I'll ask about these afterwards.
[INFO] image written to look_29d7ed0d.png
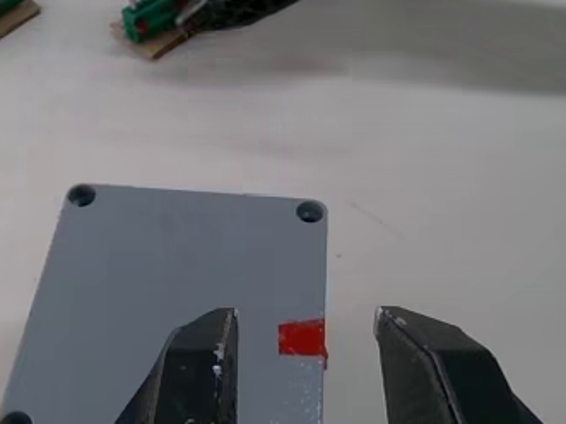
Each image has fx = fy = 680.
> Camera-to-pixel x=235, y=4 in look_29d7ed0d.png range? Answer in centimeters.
30.4 cm
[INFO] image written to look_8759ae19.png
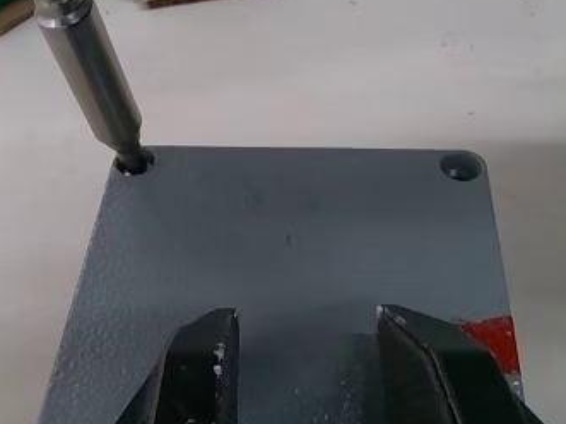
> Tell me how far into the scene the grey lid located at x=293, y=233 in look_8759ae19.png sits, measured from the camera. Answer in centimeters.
11.9 cm
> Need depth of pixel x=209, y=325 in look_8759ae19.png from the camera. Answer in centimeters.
9.0 cm
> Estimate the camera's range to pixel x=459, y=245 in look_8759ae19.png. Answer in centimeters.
11.8 cm
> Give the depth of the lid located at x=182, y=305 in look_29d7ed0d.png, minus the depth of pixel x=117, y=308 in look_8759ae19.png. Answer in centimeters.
5.3 cm
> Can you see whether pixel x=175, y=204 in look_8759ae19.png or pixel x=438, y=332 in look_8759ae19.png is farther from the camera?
pixel x=175, y=204 in look_8759ae19.png
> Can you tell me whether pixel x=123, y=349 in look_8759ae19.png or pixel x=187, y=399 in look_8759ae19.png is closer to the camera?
pixel x=187, y=399 in look_8759ae19.png
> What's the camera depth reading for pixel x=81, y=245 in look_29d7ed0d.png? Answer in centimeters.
17.0 cm
